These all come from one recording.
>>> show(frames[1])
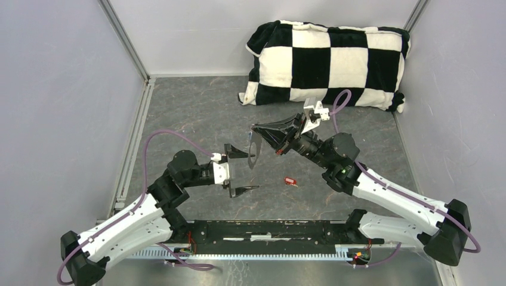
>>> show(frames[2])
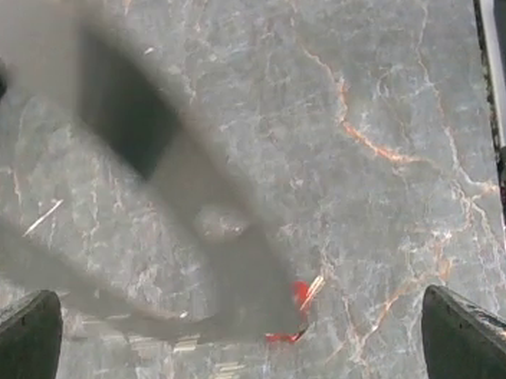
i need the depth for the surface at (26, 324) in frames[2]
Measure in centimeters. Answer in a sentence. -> The estimated depth of the surface at (26, 324) in frames[2] from the camera is 12.4 cm.
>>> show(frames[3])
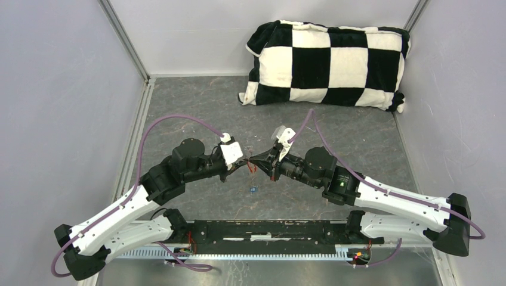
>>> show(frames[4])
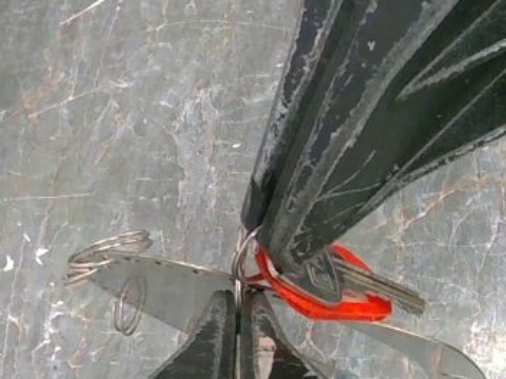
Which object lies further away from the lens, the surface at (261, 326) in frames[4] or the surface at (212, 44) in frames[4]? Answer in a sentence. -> Of the surface at (261, 326) in frames[4] and the surface at (212, 44) in frames[4], the more remote from the camera is the surface at (212, 44) in frames[4].
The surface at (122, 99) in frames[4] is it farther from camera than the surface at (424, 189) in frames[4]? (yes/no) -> yes
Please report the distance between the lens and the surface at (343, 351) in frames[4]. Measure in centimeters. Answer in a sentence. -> The surface at (343, 351) in frames[4] sits 38.3 cm from the camera.
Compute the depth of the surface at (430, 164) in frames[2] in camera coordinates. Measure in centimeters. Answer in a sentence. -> By my estimate, the surface at (430, 164) in frames[2] is 46.9 cm from the camera.
